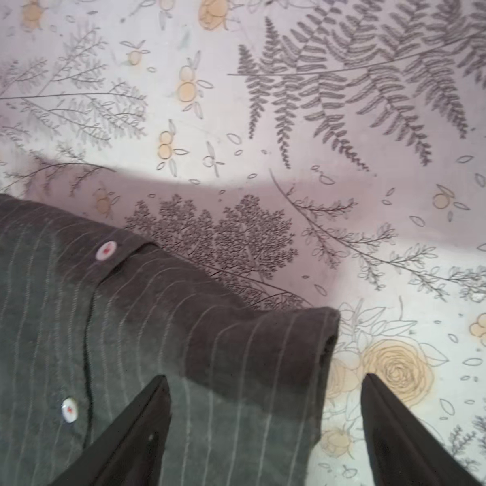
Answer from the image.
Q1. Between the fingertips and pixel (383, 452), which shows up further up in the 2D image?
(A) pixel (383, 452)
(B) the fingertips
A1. (B)

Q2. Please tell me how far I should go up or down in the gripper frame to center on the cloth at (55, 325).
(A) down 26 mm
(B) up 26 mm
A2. (A)

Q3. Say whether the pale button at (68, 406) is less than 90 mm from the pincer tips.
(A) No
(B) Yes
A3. (A)

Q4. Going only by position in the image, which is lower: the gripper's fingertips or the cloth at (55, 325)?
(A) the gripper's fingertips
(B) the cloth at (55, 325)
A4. (A)

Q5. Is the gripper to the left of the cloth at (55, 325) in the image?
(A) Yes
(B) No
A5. (B)

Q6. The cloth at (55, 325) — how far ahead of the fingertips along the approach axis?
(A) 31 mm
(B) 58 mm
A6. (B)

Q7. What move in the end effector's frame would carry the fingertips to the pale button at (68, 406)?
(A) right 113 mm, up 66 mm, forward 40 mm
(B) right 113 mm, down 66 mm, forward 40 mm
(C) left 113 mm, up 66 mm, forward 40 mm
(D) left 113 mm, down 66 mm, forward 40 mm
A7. (D)

